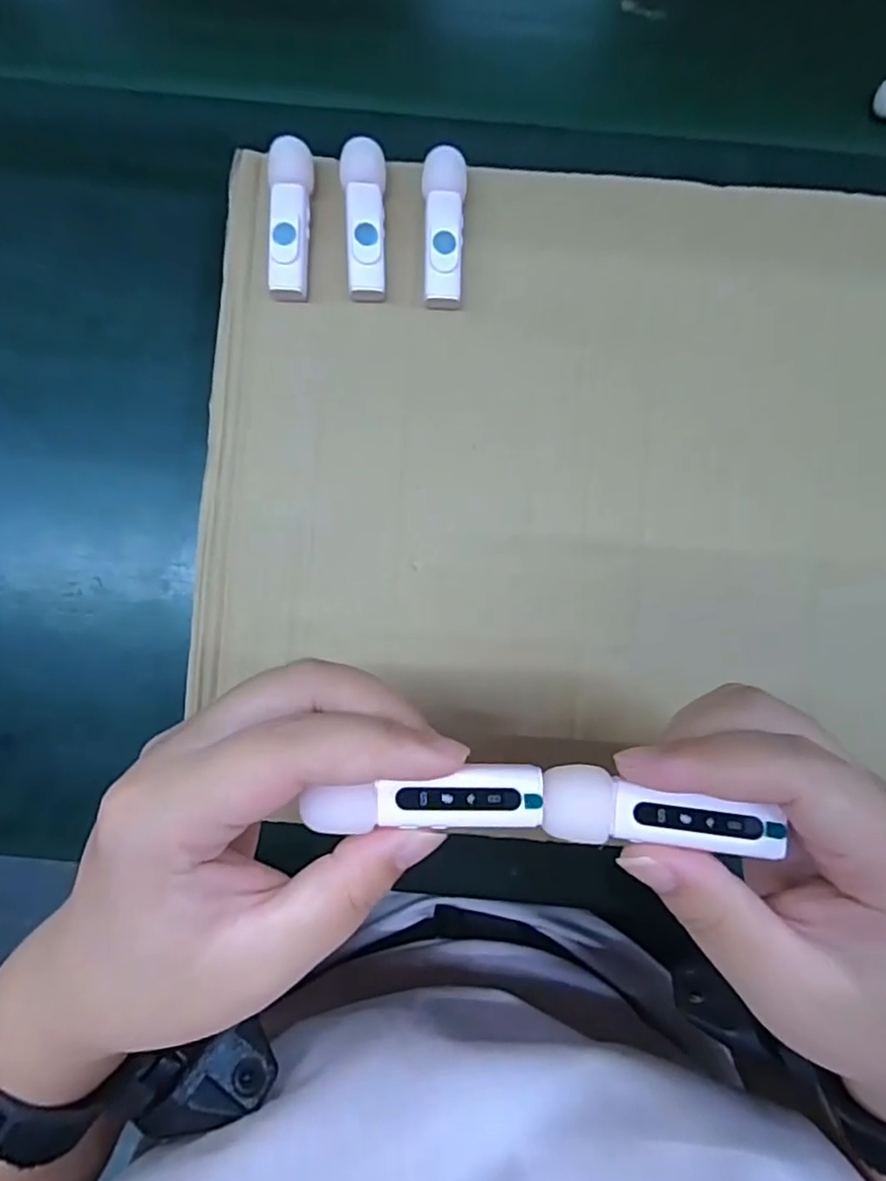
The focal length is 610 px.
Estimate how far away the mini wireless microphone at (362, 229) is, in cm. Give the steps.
Edge pixels: (362, 136), (362, 301)
True size across the view ≈ 7.2 cm
Size in the image = 301 - 136 = 165 px
Distance = focal length · true size / size in the image = 610 · 7.2 / 165 = 26.6 cm
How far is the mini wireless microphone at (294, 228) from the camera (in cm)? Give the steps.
Edge pixels: (291, 135), (291, 301)
True size across the view ≈ 7.2 cm
Size in the image = 301 - 135 = 166 px
Distance = focal length · true size / size in the image = 610 · 7.2 / 166 = 26.5 cm
